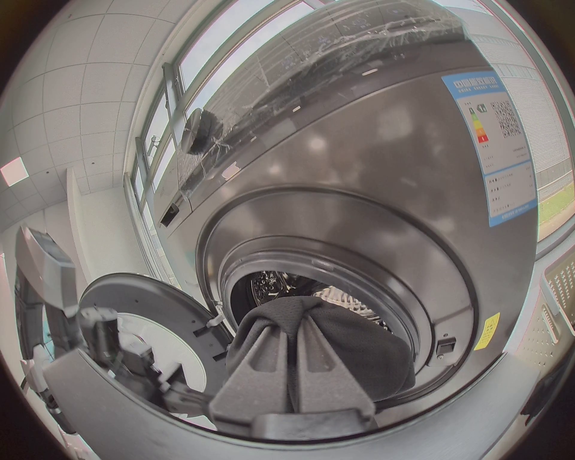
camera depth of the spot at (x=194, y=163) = 7 in
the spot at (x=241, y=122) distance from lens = 5 in
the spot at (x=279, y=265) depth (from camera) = 7 in
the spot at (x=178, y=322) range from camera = 10 in
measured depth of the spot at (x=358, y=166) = 4 in
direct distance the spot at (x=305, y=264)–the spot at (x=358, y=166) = 4 in
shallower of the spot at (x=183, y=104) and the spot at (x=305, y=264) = The spot at (x=305, y=264)
